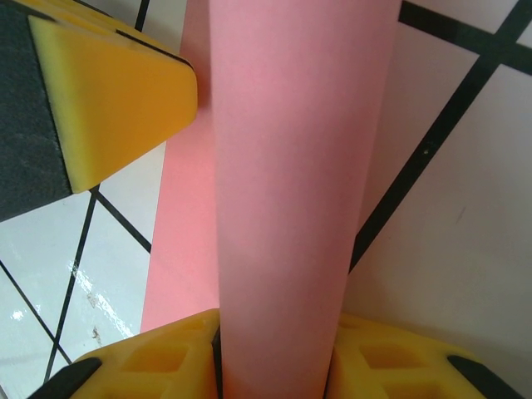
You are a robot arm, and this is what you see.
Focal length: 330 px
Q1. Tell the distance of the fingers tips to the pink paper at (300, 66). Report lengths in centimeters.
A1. 7.4

